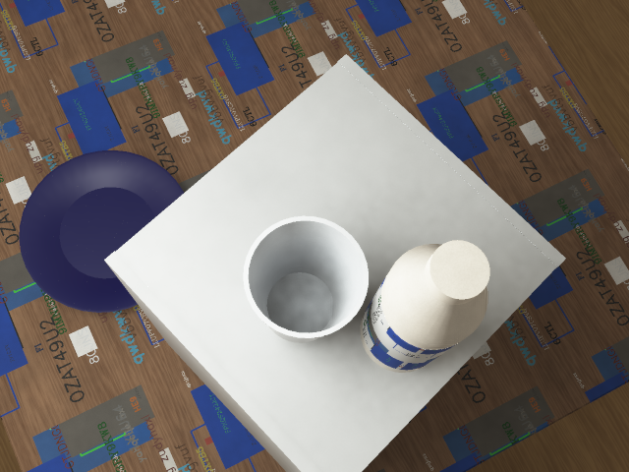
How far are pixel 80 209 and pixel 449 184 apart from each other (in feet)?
1.750

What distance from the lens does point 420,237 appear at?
0.565m

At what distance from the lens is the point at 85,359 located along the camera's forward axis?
0.895 metres

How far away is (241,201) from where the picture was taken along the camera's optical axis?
565 millimetres

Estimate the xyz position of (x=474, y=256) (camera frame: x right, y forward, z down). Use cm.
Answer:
(7.9, 38.0, 1.0)

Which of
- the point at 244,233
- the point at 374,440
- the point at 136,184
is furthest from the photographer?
the point at 136,184

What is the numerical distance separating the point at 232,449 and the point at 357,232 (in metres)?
0.416

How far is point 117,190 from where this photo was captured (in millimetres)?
954

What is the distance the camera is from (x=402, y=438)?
0.891m

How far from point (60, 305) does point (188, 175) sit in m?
0.220

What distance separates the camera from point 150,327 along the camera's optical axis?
91.1 centimetres

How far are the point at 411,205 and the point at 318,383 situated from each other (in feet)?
0.486

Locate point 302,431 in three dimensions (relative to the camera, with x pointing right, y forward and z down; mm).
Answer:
(-8, 520, 132)

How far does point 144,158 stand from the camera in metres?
0.954

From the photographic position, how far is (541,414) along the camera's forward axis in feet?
2.981

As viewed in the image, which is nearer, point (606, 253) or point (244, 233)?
point (244, 233)

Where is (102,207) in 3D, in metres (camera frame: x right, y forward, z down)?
(-0.260, 0.946, -0.034)

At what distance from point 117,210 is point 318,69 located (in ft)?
1.059

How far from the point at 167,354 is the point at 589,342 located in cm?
50.8

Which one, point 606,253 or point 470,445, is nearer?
point 470,445

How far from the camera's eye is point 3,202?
94.5 cm

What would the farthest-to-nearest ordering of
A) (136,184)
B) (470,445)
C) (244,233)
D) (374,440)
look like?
(136,184) → (470,445) → (244,233) → (374,440)
